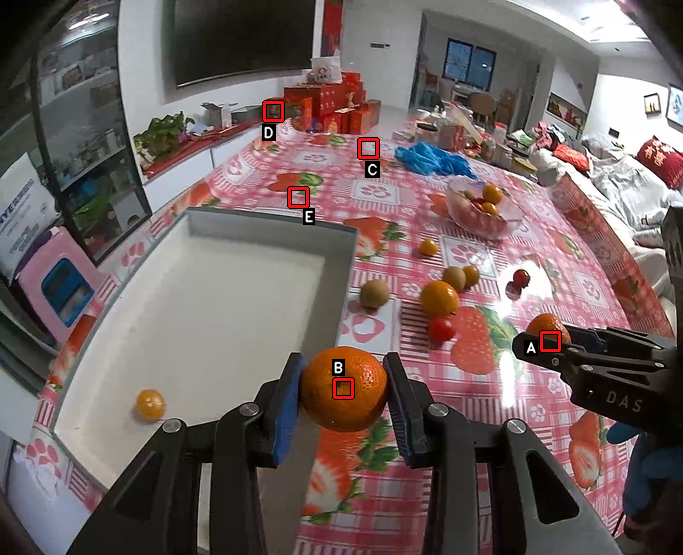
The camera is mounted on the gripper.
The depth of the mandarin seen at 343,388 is 9.4 centimetres.
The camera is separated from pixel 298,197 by 36.5 centimetres.
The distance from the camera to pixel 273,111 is 167.8 centimetres.
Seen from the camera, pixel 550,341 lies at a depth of 12.2 centimetres.
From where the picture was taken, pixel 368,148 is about 54.7 centimetres away.
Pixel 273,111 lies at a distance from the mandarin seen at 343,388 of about 222.8 centimetres.
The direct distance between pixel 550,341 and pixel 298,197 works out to 35.2 centimetres.
